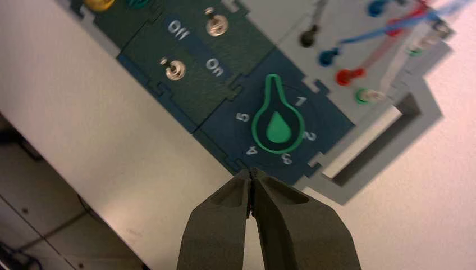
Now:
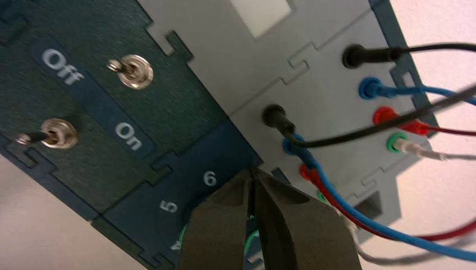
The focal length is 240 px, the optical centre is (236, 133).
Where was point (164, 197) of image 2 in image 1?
[239, 109]
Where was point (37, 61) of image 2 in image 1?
[166, 29]
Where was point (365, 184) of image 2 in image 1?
[396, 86]
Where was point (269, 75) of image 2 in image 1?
[299, 13]
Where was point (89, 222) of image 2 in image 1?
[191, 134]
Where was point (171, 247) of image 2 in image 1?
[246, 152]
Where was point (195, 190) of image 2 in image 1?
[260, 101]
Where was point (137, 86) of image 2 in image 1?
[218, 34]
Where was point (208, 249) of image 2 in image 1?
on the gripper
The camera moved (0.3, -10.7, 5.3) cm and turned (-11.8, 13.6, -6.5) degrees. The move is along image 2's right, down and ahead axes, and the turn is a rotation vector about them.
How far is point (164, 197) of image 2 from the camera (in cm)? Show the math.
Match in image 1: (239, 109)
Lens distortion: small
Corrected for the turn = (239, 109) rotated by (11.8, -13.6, 6.5) degrees = (186, 53)
Shift in y = 53 - 197 = -144 px
Pixels from centre = 53 - 133 = -80 px
Depth = (focal length * move down - pixels from centre * move ahead) / shift = (240 * (-10.7) - (-80) * 5.3) / (-144) = (-2568 - (-424)) / (-144) = -2144 / (-144) = 14.9 cm
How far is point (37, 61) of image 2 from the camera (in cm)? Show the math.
Match in image 1: (166, 29)
Lens distortion: small
Corrected for the turn = (166, 29) rotated by (11.8, -13.6, 6.5) degrees = (102, -66)
Shift in y = -66 - 61 = -127 px
Pixels from centre = -66 - 133 = -199 px
Depth = (focal length * move down - pixels from centre * move ahead) / shift = (240 * (-10.7) - (-199) * 5.3) / (-127) = (-2568 - (-1054.7)) / (-127) = -1513.3 / (-127) = 11.9 cm
